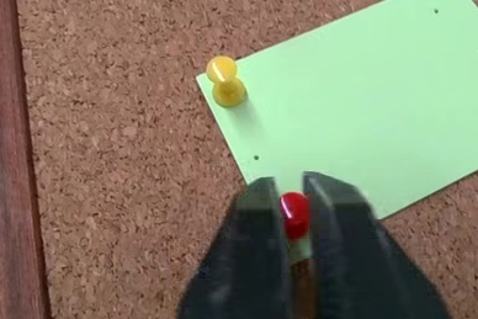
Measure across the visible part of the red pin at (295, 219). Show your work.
Actual span ≈ 1.0 cm
Edge pixels: (295, 192), (295, 240)
Apparent span = 240 − 192 = 48 px
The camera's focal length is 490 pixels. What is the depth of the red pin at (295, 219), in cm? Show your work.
Depth = focal length × actual span ÷ apparent span = 490 × 1.0 ÷ 48 = 10.2 cm
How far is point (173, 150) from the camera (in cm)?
11.4
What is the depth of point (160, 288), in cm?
10.2
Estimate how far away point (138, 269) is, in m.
0.103
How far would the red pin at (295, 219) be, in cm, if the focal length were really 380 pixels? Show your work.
Depth = focal length × actual span ÷ apparent span = 380 × 1.0 ÷ 48 = 7.9 cm
